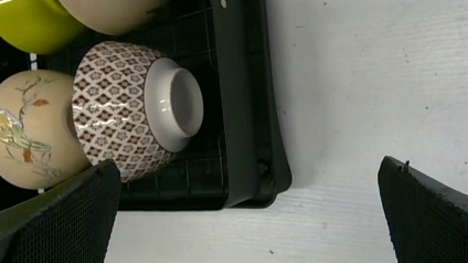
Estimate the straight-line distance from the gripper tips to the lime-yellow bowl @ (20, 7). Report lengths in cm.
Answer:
32.6
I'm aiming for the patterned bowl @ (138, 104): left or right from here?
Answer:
left
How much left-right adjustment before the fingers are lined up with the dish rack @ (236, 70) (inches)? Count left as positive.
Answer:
0.5
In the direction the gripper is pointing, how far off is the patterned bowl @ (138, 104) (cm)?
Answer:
11.7
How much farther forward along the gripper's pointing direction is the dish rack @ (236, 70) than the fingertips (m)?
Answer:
0.156
